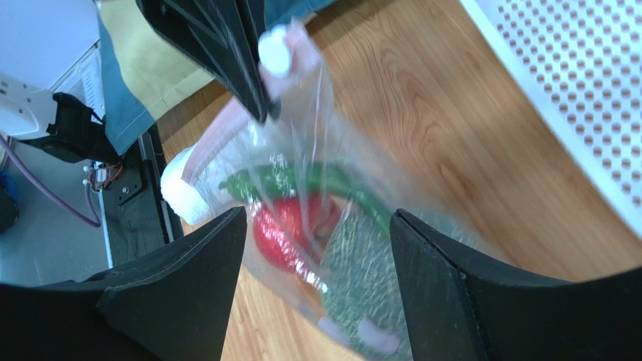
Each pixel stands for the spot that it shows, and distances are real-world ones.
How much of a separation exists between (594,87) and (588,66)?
0.84 inches

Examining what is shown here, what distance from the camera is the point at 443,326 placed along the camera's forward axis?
0.280 feet

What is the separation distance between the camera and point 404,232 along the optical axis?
12.2cm

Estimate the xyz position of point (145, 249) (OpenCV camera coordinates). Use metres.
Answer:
(-0.269, 0.111, 0.505)

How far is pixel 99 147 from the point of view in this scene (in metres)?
0.514

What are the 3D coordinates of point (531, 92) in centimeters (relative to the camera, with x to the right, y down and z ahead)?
(20.7, -8.4, 30.8)

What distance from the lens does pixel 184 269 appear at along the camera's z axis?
85 mm

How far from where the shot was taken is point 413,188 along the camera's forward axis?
0.345 meters

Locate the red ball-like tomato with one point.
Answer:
(290, 229)

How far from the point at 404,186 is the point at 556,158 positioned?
5.54 inches

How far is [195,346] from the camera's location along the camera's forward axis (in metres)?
0.092

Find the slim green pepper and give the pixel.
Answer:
(301, 180)

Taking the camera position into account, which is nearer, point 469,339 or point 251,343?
point 469,339

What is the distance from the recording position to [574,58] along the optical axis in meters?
0.298

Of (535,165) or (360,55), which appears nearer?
(535,165)

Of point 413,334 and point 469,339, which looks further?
point 413,334

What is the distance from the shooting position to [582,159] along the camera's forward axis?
28.1 centimetres

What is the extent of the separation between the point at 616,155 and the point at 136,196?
24.40 inches

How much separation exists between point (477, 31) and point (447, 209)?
198mm
